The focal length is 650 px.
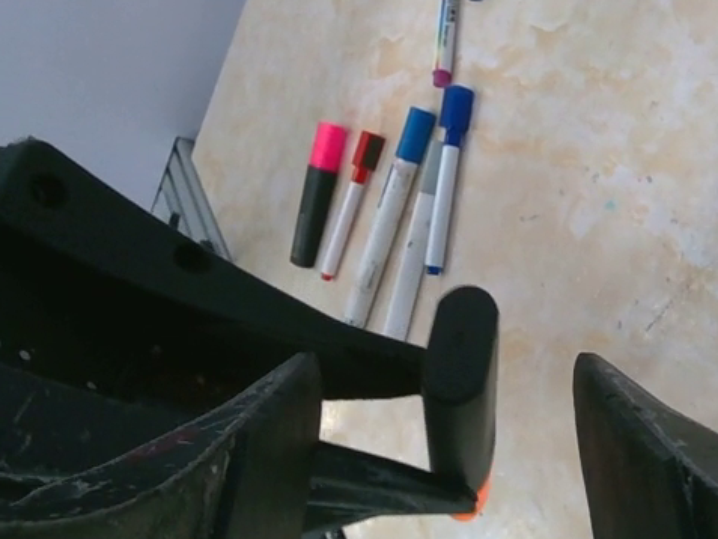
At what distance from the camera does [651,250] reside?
245mm

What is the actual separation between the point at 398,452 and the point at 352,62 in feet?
0.919

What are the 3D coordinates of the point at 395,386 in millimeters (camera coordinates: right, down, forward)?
(10, 31, 171)

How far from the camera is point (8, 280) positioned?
0.508ft

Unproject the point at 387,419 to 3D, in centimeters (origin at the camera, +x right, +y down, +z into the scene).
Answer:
(1.8, 8.7, 38.1)

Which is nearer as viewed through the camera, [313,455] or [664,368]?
[313,455]

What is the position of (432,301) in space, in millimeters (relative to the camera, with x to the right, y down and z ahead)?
(42, 18, 362)

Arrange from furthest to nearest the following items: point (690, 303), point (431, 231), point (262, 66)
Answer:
point (262, 66), point (431, 231), point (690, 303)

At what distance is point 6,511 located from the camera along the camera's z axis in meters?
0.071

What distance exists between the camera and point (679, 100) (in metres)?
0.243

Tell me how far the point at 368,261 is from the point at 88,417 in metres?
0.270

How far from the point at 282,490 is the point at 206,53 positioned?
0.741 m

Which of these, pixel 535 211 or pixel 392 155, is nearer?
pixel 535 211

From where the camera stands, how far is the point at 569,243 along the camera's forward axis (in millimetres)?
282

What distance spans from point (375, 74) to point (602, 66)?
0.204 metres

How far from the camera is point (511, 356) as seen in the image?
0.304 meters

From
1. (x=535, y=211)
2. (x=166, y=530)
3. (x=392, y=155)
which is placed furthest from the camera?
(x=392, y=155)

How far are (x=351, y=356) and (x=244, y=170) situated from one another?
0.496m

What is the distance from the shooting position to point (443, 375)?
0.373 feet

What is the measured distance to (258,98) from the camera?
636 mm

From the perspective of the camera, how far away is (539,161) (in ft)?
1.002

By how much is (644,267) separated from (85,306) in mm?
196

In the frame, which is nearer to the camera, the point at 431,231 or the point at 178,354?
the point at 178,354
